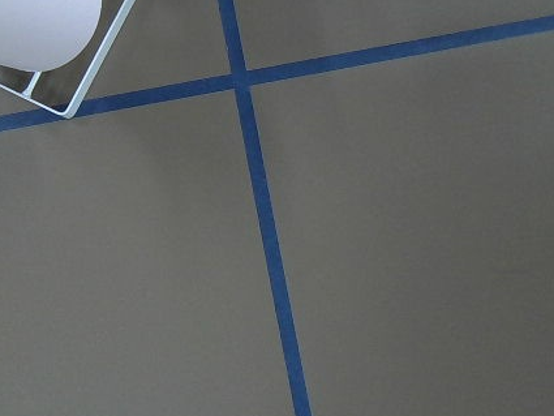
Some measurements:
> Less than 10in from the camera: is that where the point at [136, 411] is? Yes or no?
no
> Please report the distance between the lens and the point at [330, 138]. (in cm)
~39cm
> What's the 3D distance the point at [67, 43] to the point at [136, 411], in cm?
~23cm
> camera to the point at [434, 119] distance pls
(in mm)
~394mm
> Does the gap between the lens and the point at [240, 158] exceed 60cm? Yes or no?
no
